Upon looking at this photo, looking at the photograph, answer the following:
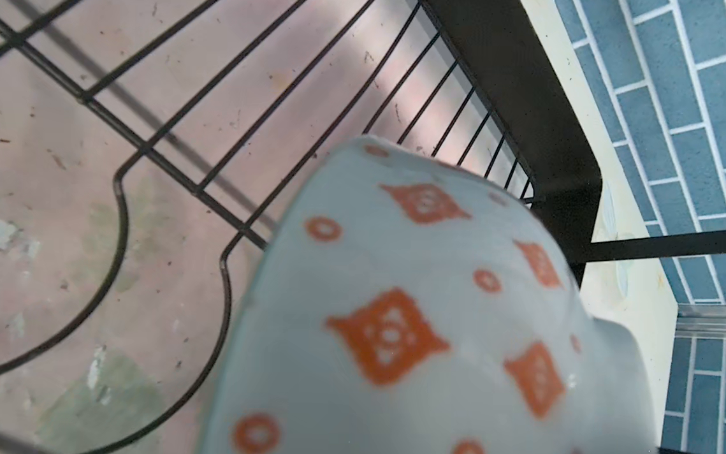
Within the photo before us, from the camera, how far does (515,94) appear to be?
0.237 meters

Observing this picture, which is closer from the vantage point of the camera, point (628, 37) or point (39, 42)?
point (39, 42)

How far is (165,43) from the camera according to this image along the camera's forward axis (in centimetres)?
17.4

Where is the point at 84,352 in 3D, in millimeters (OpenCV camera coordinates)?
(-81, 35, 153)

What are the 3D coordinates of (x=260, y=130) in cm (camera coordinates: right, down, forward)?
(-3.9, -3.7, 19.0)

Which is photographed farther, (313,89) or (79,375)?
(313,89)

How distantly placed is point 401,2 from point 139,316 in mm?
193

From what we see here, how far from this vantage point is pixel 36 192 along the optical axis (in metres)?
0.151

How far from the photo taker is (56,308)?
0.495 ft

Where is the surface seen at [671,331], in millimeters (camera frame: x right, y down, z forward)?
(407, 131, 498)

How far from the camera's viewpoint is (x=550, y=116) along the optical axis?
0.234 meters

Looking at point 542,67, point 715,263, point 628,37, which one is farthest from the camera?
point 715,263

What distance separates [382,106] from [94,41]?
0.381 ft

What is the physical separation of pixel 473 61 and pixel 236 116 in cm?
13.3

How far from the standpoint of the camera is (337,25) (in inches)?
8.60

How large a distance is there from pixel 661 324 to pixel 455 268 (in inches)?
22.31

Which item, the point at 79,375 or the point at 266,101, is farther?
the point at 266,101

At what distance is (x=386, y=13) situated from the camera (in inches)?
9.40

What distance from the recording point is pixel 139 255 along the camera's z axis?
6.44 inches

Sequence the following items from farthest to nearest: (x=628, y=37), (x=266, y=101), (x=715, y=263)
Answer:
(x=715, y=263) > (x=628, y=37) > (x=266, y=101)

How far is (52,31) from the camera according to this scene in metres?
0.156
